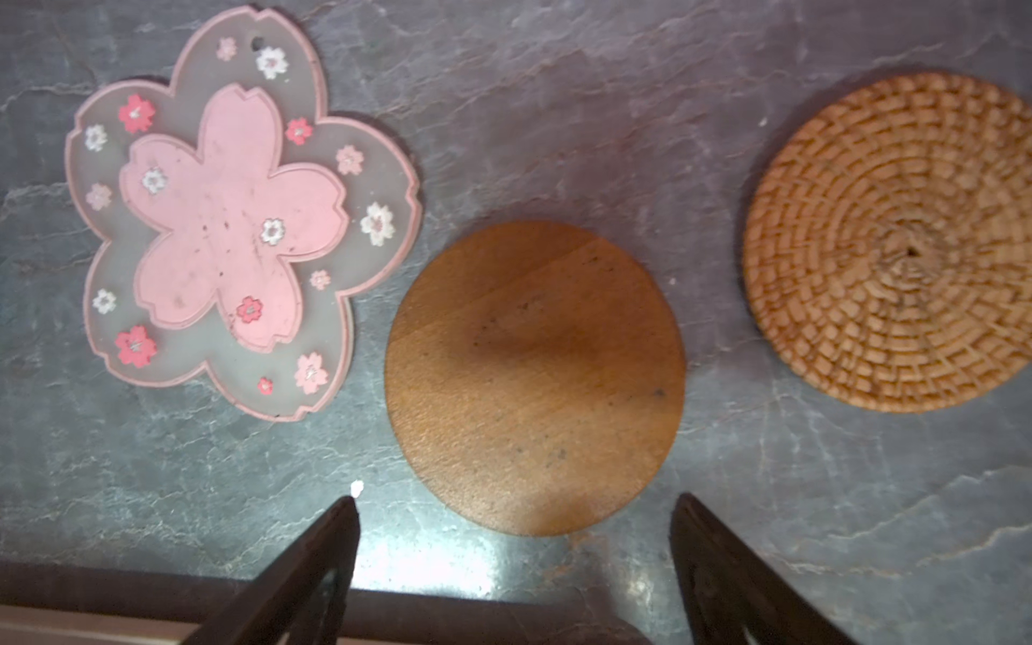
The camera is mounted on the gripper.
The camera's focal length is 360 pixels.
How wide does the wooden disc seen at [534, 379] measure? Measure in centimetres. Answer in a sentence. For the wooden disc seen at [534, 379], the width is 10.9 cm.
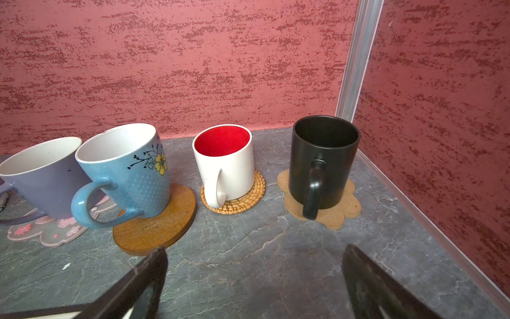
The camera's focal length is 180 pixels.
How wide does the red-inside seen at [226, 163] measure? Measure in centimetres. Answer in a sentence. For the red-inside seen at [226, 163], the width is 7.6 cm.
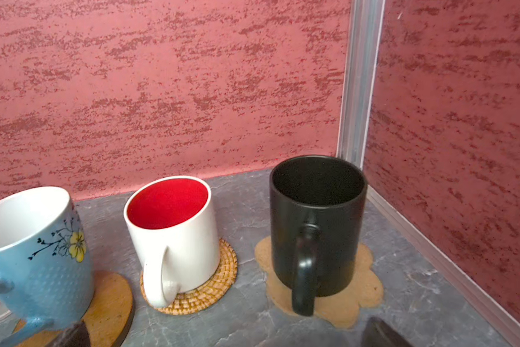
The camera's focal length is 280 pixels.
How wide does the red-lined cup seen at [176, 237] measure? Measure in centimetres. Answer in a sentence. For the red-lined cup seen at [176, 237], the width is 7.6 cm.
